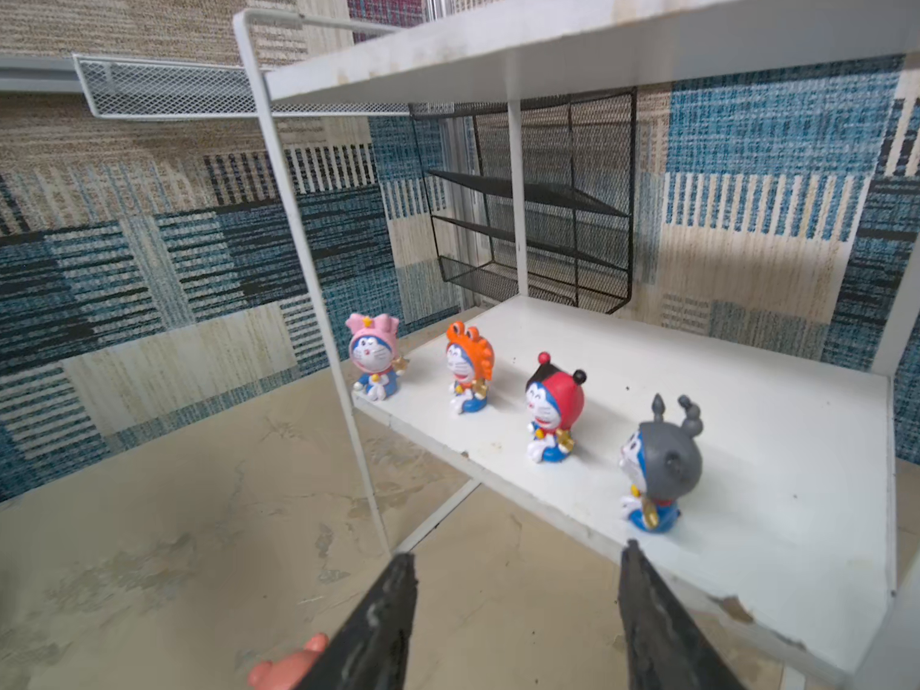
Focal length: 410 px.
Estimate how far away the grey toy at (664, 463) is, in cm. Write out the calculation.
Physical size ≈ 2.9 cm
Opposite edges: (620, 462), (701, 465)
Size in pixels = √((701 - 620)² + (465 - 462)²) = 81 px
Depth = focal length · physical size / size in pixels = 410 · 2.9 / 81 = 14.7 cm
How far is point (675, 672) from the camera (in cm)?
6.4
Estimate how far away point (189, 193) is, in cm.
55.5
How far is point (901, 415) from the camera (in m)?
0.44
